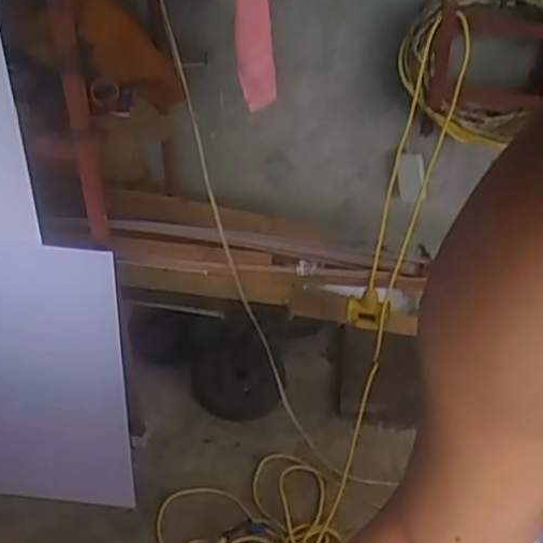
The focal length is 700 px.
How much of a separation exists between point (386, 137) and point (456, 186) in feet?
0.653

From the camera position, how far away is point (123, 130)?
1207 mm

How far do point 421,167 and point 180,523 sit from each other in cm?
94.6

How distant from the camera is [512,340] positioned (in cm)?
23.7

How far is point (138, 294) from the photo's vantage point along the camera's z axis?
1.367 m

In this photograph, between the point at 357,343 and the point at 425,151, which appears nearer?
the point at 425,151

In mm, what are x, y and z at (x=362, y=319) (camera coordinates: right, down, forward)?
(179, 94, 1370)

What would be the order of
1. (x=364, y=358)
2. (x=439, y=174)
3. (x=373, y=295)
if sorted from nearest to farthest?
(x=373, y=295) → (x=439, y=174) → (x=364, y=358)

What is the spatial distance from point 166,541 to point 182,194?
0.803 metres

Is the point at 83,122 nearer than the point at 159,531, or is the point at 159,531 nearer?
the point at 83,122

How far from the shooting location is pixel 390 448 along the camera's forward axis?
156.6cm

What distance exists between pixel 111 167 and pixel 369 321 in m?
0.658

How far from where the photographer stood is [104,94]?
47.48 inches

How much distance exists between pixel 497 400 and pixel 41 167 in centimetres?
126.1

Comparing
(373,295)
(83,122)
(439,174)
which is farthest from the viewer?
(439,174)

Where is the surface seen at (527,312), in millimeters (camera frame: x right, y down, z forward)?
(85, 14, 227)

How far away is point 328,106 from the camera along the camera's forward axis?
63.04 inches

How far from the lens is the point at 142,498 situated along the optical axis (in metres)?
1.475

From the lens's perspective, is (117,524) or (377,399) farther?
(377,399)

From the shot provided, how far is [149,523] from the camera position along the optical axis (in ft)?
4.703

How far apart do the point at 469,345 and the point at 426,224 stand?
1443mm

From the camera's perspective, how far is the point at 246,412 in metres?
1.657

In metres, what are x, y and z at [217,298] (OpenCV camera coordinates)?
(-0.107, 0.054, 1.382)
